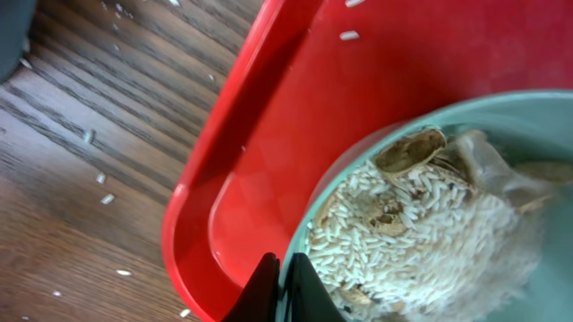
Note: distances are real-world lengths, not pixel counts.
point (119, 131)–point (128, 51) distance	31 mm
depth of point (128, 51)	107 mm
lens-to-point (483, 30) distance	101 mm
